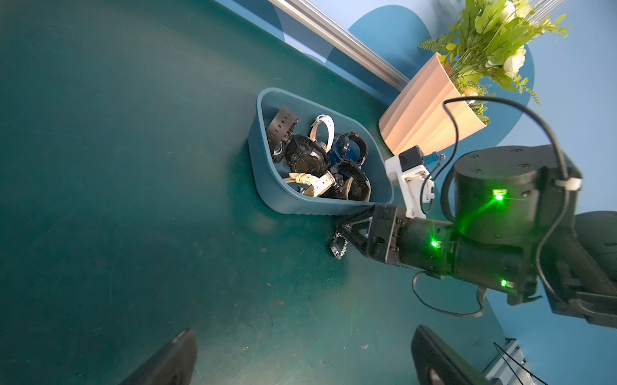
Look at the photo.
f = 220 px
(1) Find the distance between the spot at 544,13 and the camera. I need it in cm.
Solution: 55.2 cm
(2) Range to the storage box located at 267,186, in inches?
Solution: 10.1 in
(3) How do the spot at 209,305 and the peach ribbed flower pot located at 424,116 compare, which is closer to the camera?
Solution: the spot at 209,305
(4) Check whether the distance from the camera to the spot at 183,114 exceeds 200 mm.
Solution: yes
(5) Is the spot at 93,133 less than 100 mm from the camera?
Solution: no
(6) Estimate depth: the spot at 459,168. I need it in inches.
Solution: 7.4 in
